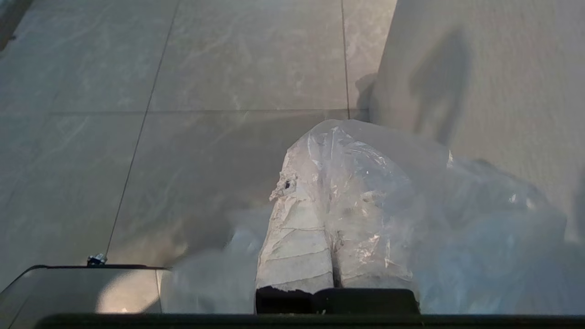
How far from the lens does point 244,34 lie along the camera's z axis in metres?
1.017

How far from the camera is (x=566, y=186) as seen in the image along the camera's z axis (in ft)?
0.563

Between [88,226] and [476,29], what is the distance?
0.902 meters

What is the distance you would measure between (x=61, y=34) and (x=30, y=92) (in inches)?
10.51

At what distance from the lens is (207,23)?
105.0 cm

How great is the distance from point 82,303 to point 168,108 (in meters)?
0.629

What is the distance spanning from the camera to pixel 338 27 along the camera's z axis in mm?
1006

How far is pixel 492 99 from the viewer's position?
244mm

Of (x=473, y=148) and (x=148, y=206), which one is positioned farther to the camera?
(x=148, y=206)

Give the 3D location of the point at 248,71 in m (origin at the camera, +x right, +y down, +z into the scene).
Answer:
(-0.143, -0.307, 0.945)

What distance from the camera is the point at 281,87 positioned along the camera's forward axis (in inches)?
35.88

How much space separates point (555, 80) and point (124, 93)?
41.42 inches

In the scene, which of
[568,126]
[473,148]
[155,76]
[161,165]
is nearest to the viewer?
[568,126]

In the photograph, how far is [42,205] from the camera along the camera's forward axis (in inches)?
31.14

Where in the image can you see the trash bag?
(365,182)

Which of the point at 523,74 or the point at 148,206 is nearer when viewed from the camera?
the point at 523,74

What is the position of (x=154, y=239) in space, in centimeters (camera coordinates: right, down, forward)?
(-34.8, 18.4, 73.6)

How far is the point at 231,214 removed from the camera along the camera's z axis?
75.2cm
